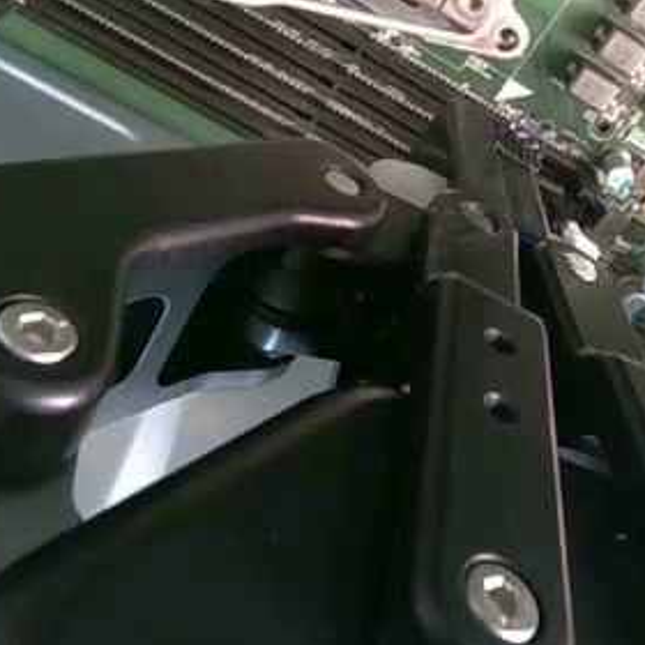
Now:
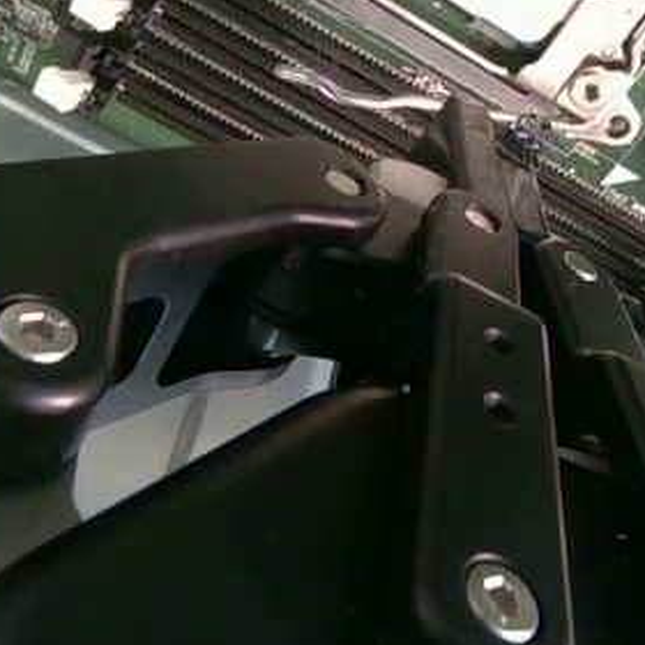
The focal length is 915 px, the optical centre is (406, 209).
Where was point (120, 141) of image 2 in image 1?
[24, 56]
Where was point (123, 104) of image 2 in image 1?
[22, 17]
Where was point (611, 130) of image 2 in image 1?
[501, 43]
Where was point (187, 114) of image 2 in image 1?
[86, 26]
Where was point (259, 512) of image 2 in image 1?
on the gripper
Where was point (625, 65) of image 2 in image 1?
out of view
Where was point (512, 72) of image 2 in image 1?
out of view
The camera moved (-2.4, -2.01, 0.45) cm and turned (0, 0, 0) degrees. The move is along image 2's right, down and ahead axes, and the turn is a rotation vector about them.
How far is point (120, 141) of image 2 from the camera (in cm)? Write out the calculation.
Same point in image 1: (24, 56)
Lens distortion: small
With the camera's turn undone = (24, 56) rotated by (0, 0, 0) degrees = (24, 56)
Disparity in x = 24 - 120 = -96 px
Pixels from centre = 24 - 406 = -382 px
Depth = (focal length * move right - pixels from centre * move ahead) / disparity = (915 * (-2.4) - (-382) * 0.45) / (-96) = (-2196 - (-171.9)) / (-96) = -2024.1 / (-96) = 21.1 cm
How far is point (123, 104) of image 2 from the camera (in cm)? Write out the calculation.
Same point in image 1: (22, 17)
Lens distortion: small
With the camera's turn undone = (22, 17) rotated by (0, 0, 0) degrees = (22, 17)
Disparity in x = 22 - 123 = -101 px
Pixels from centre = 22 - 406 = -384 px
Depth = (focal length * move right - pixels from centre * move ahead) / disparity = (915 * (-2.4) - (-384) * 0.45) / (-101) = (-2196 - (-172.8)) / (-101) = -2023.2 / (-101) = 20.0 cm
